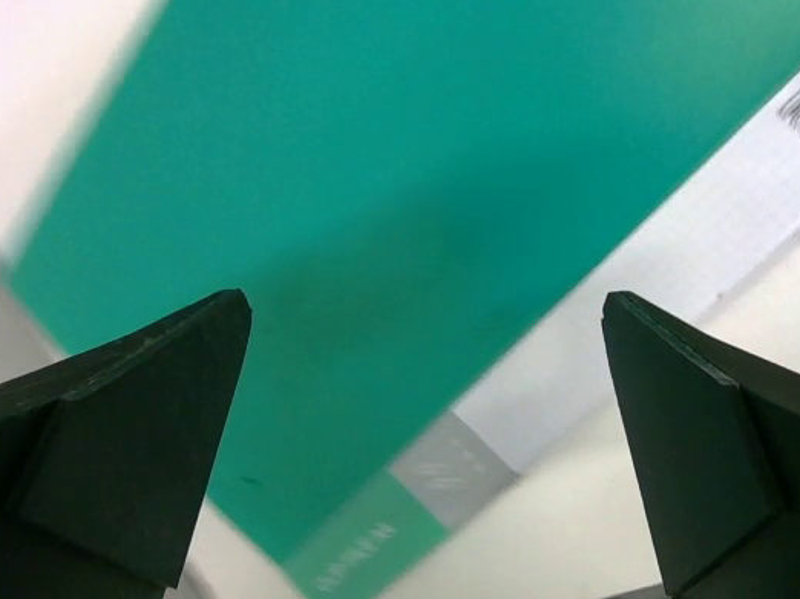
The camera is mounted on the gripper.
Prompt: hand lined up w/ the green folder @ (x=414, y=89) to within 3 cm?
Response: yes

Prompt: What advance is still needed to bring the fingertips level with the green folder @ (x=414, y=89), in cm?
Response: 10.2

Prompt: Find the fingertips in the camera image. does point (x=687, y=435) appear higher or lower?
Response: lower

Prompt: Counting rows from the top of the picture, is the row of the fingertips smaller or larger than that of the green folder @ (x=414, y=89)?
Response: larger

